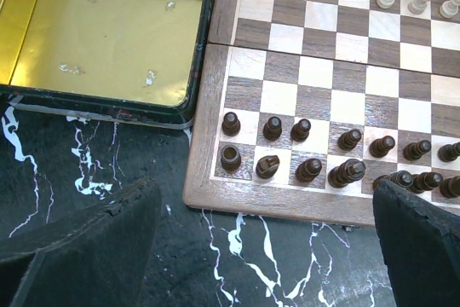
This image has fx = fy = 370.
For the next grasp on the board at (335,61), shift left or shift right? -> From what I can see, right.
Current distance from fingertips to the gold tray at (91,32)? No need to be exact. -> The fingertips are 11 inches from the gold tray at (91,32).
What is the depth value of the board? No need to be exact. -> Roughly 13 inches from the viewpoint.
